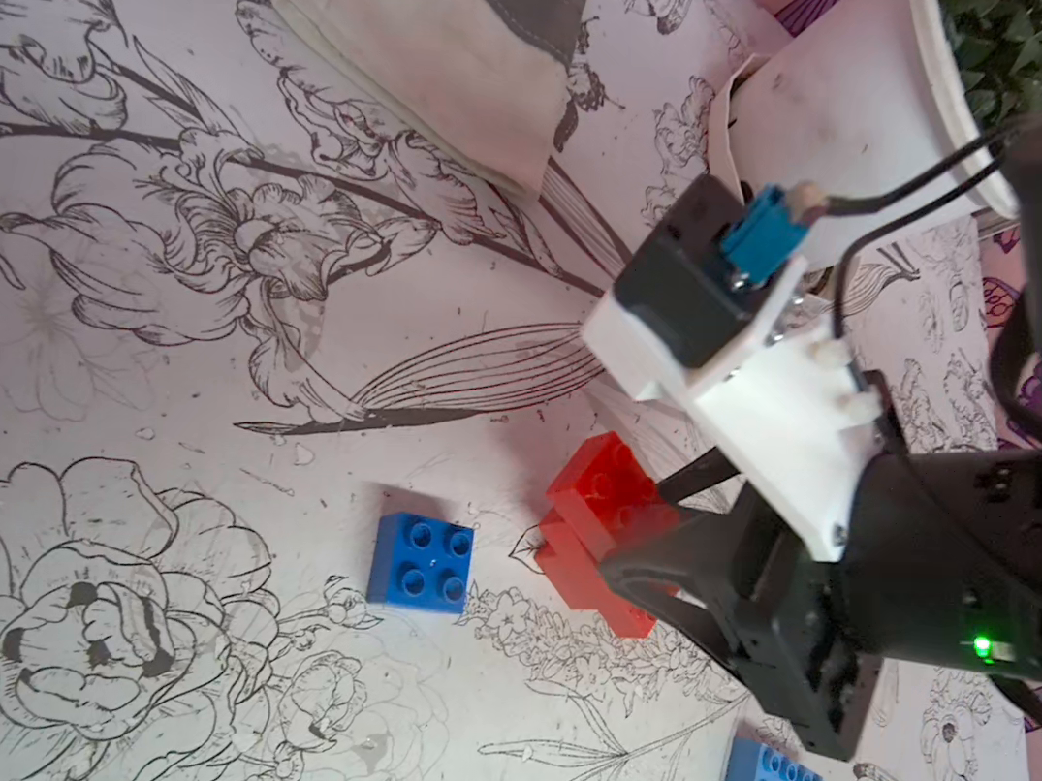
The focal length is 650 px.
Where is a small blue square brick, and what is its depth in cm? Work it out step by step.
Pixel: (422, 550)
Edges: (375, 554), (468, 569)
Size in pixels = sqrt((468 - 375)^2 + (569 - 554)^2) = 94 px
Real size: about 3.4 cm
Depth = focal length * real size / size in pixels = 650 * 3.4 / 94 = 23.5 cm
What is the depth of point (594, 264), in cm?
34.7
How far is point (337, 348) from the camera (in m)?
0.25
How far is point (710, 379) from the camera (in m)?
0.16
